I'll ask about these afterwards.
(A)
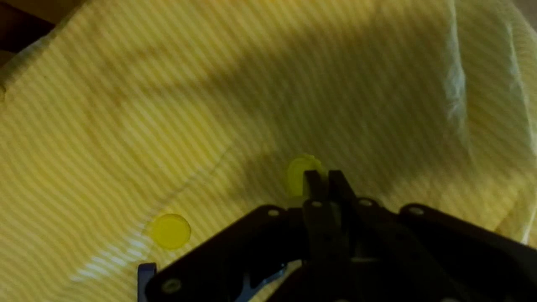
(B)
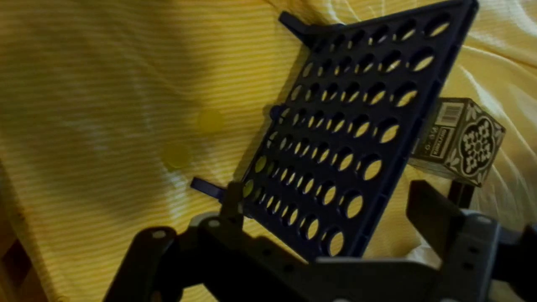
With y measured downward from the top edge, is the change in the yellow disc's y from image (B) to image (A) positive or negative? positive
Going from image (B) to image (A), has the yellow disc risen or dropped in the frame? dropped
